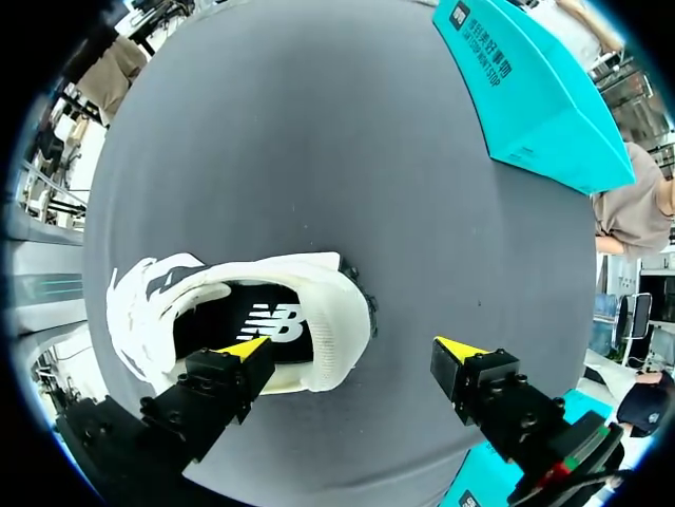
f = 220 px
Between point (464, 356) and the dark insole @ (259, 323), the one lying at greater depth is the dark insole @ (259, 323).
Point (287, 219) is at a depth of 7.5 inches.
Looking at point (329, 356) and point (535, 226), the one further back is point (535, 226).
